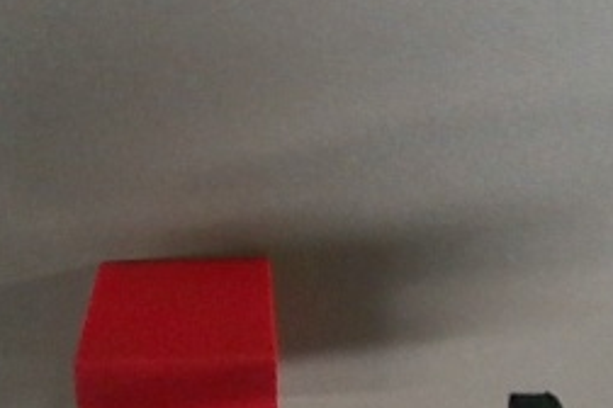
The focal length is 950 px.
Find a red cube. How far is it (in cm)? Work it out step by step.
Pixel: (181, 389)
Endpoints: (76, 391), (278, 391)
Span in pixels = 278 - 76 = 202 px
Physical span: about 3.5 cm
Depth = focal length * physical span / span in pixels = 950 * 3.5 / 202 = 16.5 cm
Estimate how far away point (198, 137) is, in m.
0.184
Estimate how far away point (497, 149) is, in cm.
18.9
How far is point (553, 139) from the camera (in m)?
0.189
